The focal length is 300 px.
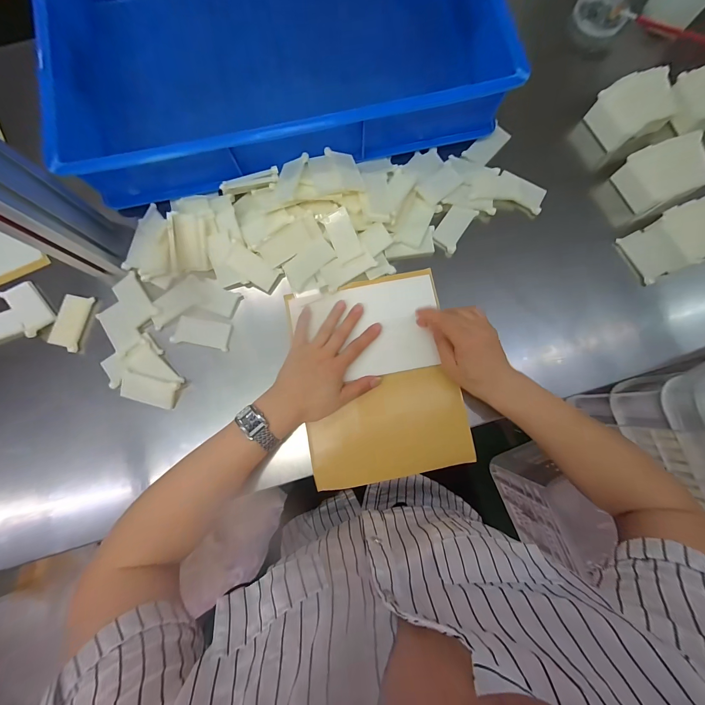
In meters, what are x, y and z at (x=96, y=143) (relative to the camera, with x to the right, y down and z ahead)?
(-0.366, -0.298, 0.434)

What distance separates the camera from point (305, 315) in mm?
412

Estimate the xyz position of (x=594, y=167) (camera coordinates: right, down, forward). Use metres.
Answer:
(0.390, -0.300, 0.491)

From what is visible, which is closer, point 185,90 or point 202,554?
point 185,90

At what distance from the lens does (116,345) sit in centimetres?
40.0

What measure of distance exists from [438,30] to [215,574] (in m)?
1.166

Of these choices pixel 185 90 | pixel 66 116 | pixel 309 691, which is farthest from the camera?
pixel 185 90

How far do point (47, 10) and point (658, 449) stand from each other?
0.973 m

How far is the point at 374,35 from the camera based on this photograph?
1.586 feet

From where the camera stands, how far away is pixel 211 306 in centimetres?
42.0

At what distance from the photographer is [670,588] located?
0.230m

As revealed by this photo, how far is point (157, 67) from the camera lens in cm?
47.3

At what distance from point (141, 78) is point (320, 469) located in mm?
639

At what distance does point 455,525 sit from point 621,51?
845mm

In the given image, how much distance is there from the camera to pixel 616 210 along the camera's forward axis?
46.1 centimetres

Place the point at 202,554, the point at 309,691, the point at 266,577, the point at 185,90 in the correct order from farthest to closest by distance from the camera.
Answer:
1. the point at 202,554
2. the point at 185,90
3. the point at 266,577
4. the point at 309,691

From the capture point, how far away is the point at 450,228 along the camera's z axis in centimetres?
43.3

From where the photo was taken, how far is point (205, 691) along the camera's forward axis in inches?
7.67

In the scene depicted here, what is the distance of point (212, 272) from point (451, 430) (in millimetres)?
386

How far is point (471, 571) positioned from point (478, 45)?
2.135 ft

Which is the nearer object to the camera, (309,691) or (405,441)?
(309,691)

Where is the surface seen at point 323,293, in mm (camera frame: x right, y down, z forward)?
(-39, -81, 419)
